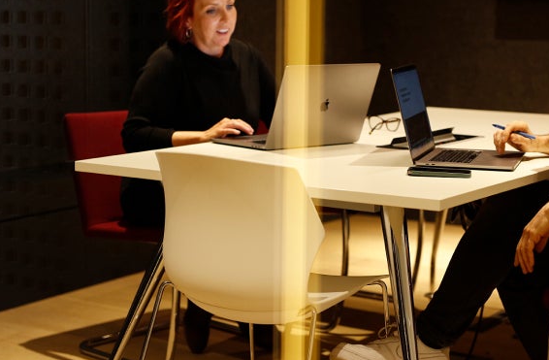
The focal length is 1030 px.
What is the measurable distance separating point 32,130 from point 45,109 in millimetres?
103

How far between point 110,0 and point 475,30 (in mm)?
2314

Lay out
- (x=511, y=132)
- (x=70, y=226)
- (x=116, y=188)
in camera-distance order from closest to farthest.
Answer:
(x=511, y=132) → (x=116, y=188) → (x=70, y=226)

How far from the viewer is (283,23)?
533cm

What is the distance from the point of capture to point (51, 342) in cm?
357

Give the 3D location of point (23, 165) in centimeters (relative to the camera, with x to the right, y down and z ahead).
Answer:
(-95, -5, 391)

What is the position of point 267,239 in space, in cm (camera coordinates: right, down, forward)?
(-1, 12, 212)

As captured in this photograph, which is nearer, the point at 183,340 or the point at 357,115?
the point at 357,115

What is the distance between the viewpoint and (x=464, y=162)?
2604mm

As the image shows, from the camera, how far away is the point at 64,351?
346cm

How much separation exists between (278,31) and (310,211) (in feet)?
10.8

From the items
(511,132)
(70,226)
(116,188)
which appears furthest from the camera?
(70,226)

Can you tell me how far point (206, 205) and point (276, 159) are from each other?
1.61 ft

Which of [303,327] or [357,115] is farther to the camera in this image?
[303,327]

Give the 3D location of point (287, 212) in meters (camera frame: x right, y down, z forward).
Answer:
(0.03, 0.06, 2.07)

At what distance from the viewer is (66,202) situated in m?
4.13

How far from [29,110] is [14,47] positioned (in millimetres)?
251

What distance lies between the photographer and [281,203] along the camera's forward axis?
2.07 meters

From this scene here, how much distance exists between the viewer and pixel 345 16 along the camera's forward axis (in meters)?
5.95

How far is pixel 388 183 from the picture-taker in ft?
7.63

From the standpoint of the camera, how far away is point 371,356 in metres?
2.49

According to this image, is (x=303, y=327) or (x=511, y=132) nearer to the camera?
(x=511, y=132)

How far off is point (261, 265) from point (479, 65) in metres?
3.83
